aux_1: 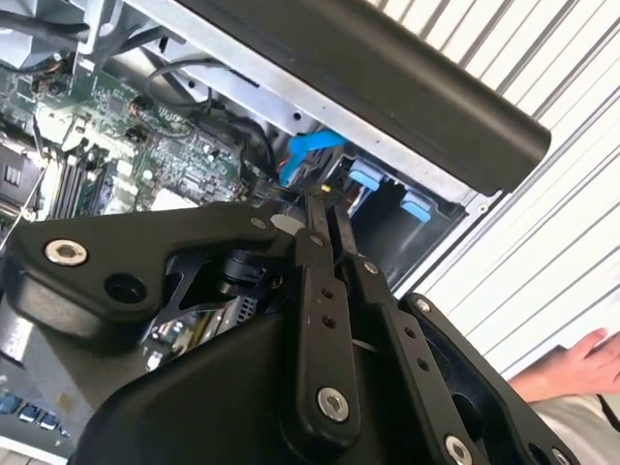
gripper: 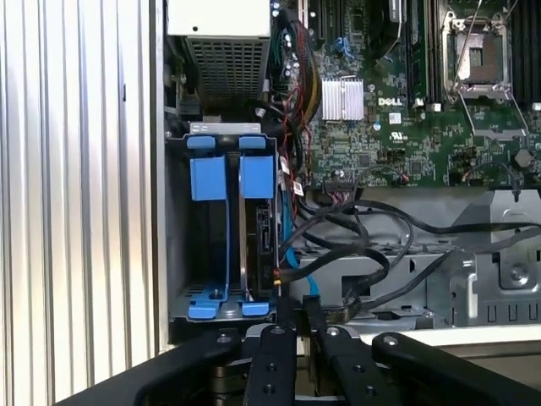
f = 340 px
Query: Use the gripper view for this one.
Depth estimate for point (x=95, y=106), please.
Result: 35 cm.
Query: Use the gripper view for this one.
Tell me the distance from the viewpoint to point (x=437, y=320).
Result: 25 cm.
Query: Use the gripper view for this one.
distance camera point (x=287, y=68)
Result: 34 cm.
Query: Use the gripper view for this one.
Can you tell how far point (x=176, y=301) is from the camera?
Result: 22 cm.
